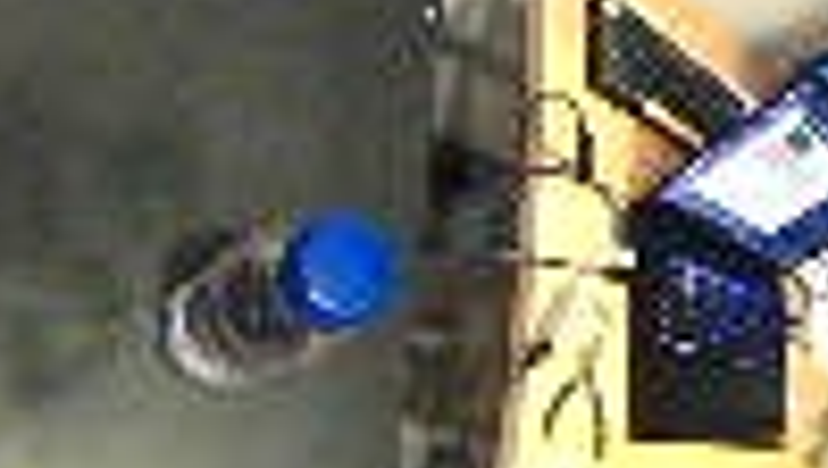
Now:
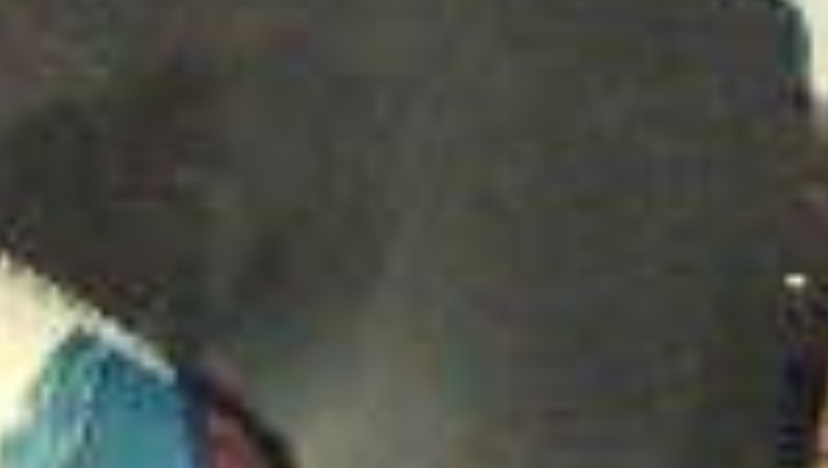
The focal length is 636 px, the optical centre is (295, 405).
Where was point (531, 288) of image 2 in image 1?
[131, 23]
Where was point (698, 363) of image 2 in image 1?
[312, 69]
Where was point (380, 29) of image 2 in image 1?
out of view
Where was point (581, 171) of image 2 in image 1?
out of view
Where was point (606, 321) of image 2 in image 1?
[206, 41]
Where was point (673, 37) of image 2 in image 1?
out of view
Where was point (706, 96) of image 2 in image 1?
out of view
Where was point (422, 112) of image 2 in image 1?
out of view
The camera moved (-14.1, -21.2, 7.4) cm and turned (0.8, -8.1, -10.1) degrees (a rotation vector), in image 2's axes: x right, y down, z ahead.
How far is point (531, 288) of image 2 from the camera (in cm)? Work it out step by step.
In image 1: (131, 23)
Lens distortion: too large to triangulate
Depth by eye ≈ 34.0 cm
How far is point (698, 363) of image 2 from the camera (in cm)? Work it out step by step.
In image 1: (312, 69)
Lens distortion: too large to triangulate
Depth by eye ≈ 37.1 cm
